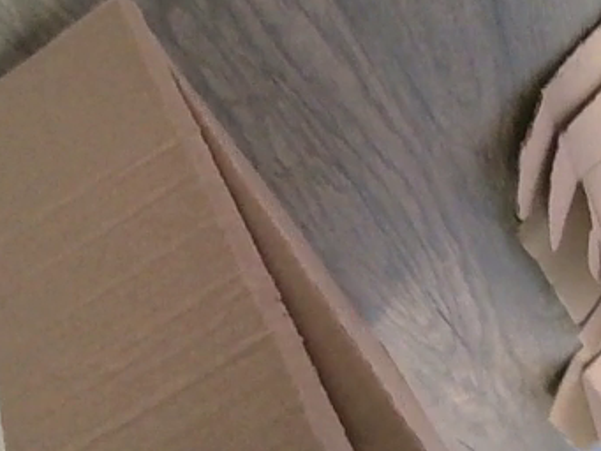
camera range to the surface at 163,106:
6.7 inches
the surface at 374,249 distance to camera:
14.5 inches
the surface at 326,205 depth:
13.1 inches
